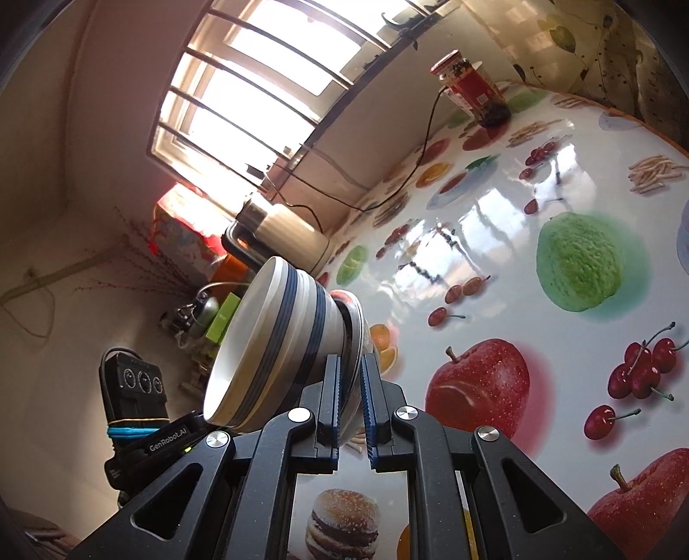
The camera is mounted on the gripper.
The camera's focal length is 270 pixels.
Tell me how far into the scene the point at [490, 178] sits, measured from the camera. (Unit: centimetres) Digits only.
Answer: 26.5
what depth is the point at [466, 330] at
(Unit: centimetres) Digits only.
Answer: 19.2
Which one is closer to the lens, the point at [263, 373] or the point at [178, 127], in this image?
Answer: point at [263, 373]
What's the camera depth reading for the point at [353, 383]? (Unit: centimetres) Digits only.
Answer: 12.9
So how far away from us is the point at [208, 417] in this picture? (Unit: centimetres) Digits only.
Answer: 12.8
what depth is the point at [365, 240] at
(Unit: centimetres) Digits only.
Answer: 48.5
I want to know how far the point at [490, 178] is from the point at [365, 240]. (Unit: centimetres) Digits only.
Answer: 26.3
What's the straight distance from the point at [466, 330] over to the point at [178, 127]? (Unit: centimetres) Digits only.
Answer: 104.4
